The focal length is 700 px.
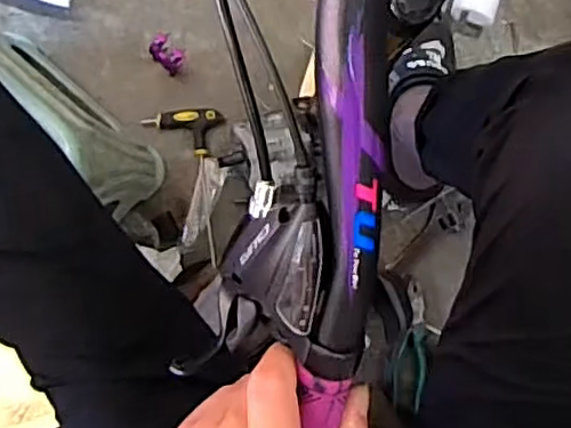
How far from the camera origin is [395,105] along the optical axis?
0.86m

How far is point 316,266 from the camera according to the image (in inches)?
12.49

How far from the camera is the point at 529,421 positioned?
0.49 metres

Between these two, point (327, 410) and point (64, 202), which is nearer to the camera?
point (327, 410)

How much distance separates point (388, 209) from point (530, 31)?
0.33 m

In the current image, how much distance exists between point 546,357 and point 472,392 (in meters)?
0.07

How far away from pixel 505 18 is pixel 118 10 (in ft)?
1.72

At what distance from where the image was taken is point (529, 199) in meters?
0.44

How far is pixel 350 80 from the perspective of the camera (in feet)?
0.92

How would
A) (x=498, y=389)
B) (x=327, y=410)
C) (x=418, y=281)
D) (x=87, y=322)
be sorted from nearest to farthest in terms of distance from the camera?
(x=327, y=410) → (x=498, y=389) → (x=87, y=322) → (x=418, y=281)

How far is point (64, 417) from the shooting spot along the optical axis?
0.59 m

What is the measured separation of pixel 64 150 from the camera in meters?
0.70

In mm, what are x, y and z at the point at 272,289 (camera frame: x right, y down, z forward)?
(-6, 35, 326)

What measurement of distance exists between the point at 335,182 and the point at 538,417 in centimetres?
28.6

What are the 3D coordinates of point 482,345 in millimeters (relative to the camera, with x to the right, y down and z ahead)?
(144, 96, 505)

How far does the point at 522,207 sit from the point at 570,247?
3.9cm

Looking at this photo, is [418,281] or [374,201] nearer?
[374,201]

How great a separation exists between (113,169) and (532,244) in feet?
1.57

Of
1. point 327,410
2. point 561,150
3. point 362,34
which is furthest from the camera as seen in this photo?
point 561,150

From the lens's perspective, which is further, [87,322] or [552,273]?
[87,322]

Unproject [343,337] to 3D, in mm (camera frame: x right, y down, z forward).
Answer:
(27, 58, 329)

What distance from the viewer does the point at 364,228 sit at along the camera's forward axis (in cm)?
30.2

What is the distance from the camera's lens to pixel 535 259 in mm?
448
